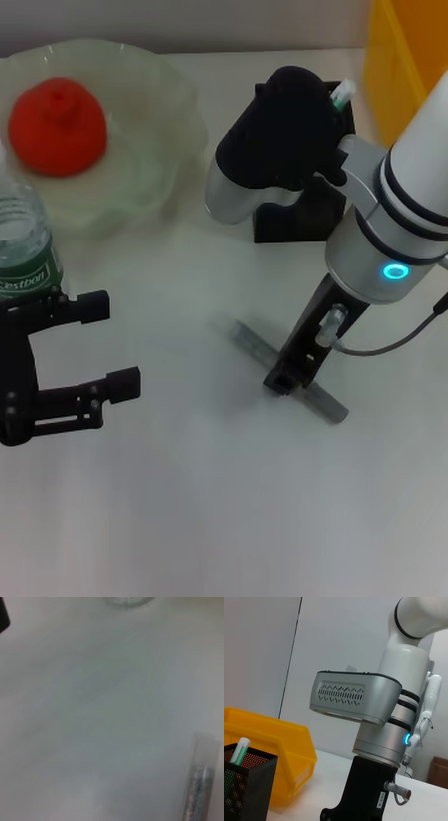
**How far is the trash can at (272, 748) located from the pen holder at (233, 788)?**
4.9 in

**what depth is the pen holder at (233, 788) at**
13.0 in

**What's the length of the vector from the surface at (327, 744) to the surface at (251, 730)?**
17.7 in

